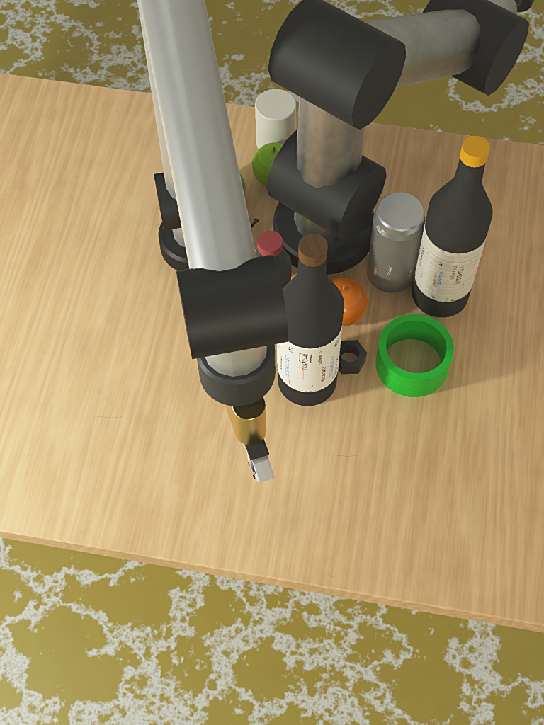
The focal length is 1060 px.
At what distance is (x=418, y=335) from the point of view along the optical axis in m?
1.377

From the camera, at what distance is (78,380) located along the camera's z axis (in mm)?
1363

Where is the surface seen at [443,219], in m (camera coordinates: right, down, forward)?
(0.200, -0.166, 1.236)

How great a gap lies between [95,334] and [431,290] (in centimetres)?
44.1

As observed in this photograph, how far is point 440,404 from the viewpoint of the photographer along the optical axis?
134.2cm

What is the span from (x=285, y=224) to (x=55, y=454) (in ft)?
1.420

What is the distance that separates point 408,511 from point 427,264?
0.306 metres

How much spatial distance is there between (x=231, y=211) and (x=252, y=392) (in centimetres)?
16.9

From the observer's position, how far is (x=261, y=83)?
2.410m

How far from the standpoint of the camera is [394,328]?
1.344 m

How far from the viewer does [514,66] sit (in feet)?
7.963

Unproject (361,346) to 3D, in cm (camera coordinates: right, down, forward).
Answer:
(11.5, -2.0, 136.0)

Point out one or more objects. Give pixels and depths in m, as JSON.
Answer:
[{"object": "jar", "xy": [395, 241], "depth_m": 1.312}, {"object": "nut", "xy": [355, 350], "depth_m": 1.368}]

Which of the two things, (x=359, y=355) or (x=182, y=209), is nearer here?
(x=182, y=209)

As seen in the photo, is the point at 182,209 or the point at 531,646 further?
the point at 531,646

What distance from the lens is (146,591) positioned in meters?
1.854

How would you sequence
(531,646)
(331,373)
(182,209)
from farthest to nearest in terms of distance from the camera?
(531,646)
(331,373)
(182,209)

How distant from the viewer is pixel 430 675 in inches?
70.13
